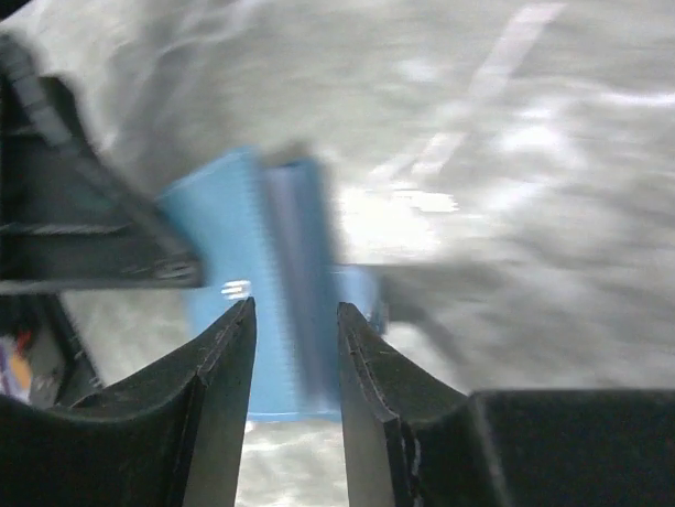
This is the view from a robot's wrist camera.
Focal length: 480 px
(1) From where the camera is, is the point at <631, 352> the more distant one compared to the point at <301, 300>?
[A] Yes
[B] No
Solution: [B] No
(2) From where the camera stands, is the point at <470, 362> or the point at <22, 319> closer?
[A] the point at <470, 362>
[B] the point at <22, 319>
Solution: [A] the point at <470, 362>
(3) what is distance of the point at <7, 206> to the camera
[A] 178 millimeters
[B] 57 millimeters
[C] 83 millimeters
[D] 122 millimeters
Solution: [A] 178 millimeters
(4) what's the real distance the point at <580, 42> to the point at <301, 300>
[A] 120 millimeters
[B] 229 millimeters
[C] 435 millimeters
[D] 828 millimeters
Solution: [A] 120 millimeters
(5) Need depth of the point at <580, 42> from the camera.
[A] 75 millimeters
[B] 127 millimeters
[C] 214 millimeters
Solution: [B] 127 millimeters
